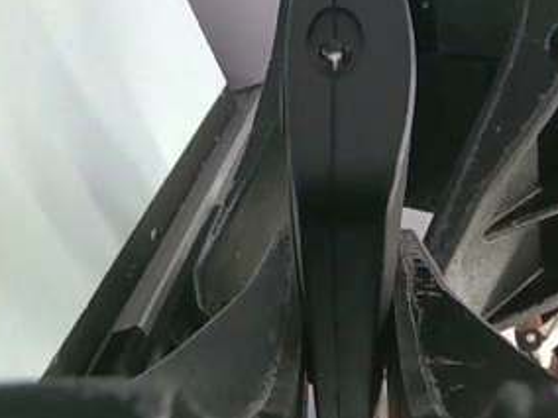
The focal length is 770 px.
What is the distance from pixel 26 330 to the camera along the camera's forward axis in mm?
425

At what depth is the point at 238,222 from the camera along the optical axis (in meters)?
0.21

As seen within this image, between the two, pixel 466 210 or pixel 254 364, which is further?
pixel 466 210

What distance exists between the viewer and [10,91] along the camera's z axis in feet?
1.49

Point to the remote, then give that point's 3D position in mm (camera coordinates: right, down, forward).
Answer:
(350, 140), at (9, -8, 90)

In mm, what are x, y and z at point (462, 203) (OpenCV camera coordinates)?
(41, -1, 170)

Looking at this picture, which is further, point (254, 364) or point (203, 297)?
point (203, 297)

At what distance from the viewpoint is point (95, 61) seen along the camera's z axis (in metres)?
0.54

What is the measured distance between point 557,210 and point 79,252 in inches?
13.65

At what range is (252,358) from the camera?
8.7 cm

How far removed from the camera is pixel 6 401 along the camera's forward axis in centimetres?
3.7

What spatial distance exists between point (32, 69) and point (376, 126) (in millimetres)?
425

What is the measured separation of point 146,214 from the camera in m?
0.56

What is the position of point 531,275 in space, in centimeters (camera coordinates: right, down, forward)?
(6.7, 1.8, 20.1)

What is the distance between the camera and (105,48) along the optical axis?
1.827 ft

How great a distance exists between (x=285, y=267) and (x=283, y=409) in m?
0.05

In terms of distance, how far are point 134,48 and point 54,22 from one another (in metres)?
0.10

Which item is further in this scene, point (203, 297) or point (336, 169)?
point (203, 297)
